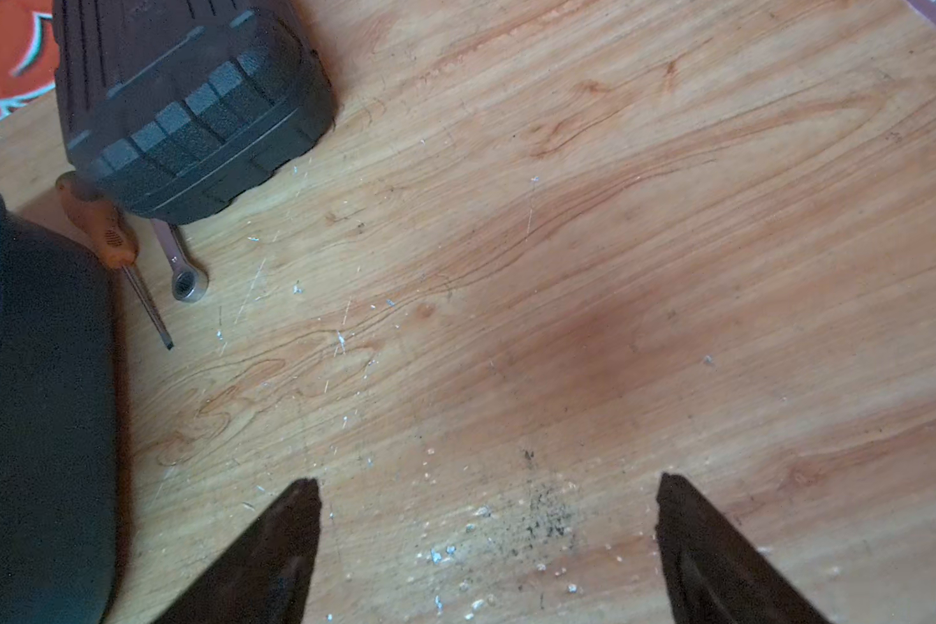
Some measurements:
* **the black case @ (194, 92) separation from fingertips:** 22.9 cm.
* **end effector tip to the screwdriver @ (92, 211) distance:** 32.8 cm.
* **the small wrench @ (190, 280) left or right of hand:** Left.
